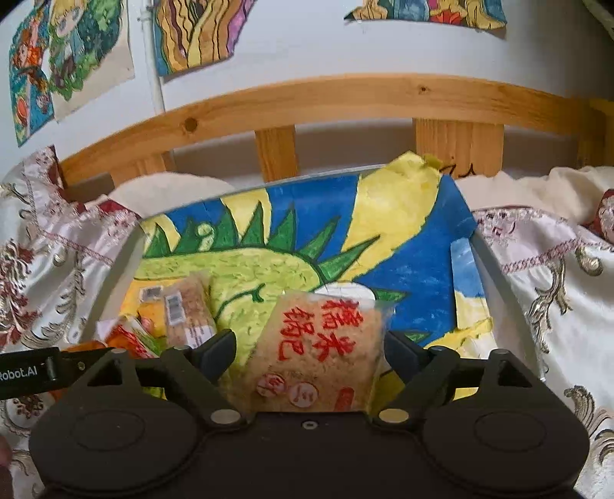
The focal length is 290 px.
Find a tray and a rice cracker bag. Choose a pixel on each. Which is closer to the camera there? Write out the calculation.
Tray: pixel (483, 265), depth ≈ 18.2 cm
Rice cracker bag: pixel (322, 349), depth ≈ 16.0 cm
Comparison: 16.0 < 18.2
Closer: rice cracker bag
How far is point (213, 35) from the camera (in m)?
0.293
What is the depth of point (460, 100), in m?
0.252
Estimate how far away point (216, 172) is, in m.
0.354
